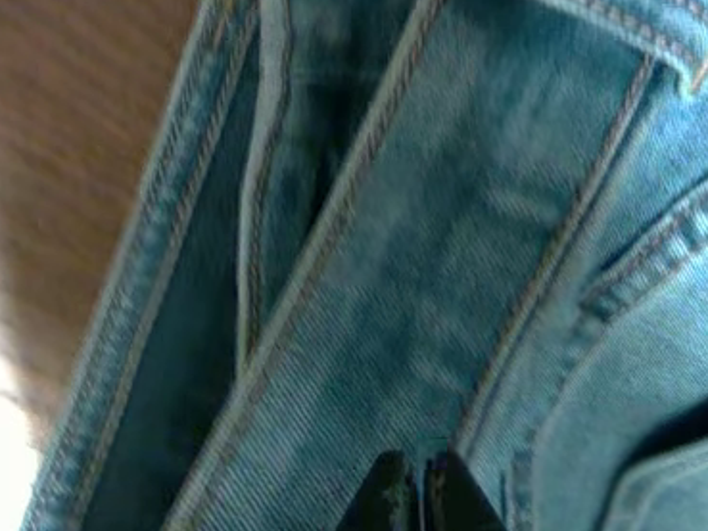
Estimate the distance between the camera and the spot at pixel x=672, y=438.
About 17.5 centimetres.
Guess how far the spot at pixel x=2, y=424 is from the lens.
Around 12.2 centimetres.
What's the as-the-crow-flies distance from the spot at pixel x=396, y=269 to the spot at pixel x=637, y=485?
About 10.2 centimetres, straight-line.
The spot at pixel x=520, y=514 — depth?
About 15.4 centimetres from the camera.
Does the camera see the spot at pixel x=495, y=204 from a shorter distance than the spot at pixel x=0, y=392?
no
Give me the depth of the spot at pixel x=637, y=485.
Depth: 17.3 centimetres.
Report the depth value at the spot at pixel x=396, y=269.
Depth: 14.1 centimetres.
